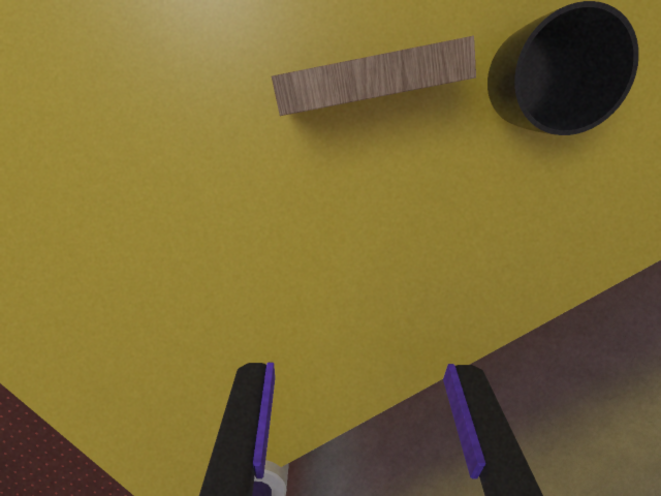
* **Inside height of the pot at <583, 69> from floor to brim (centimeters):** 7.5
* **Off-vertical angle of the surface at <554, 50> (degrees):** 90
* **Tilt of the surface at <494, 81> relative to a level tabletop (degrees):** 85
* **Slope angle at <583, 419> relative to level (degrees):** 90
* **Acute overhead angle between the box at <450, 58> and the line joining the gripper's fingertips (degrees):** 12
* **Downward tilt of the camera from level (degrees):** 70
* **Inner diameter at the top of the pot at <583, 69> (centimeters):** 10.7
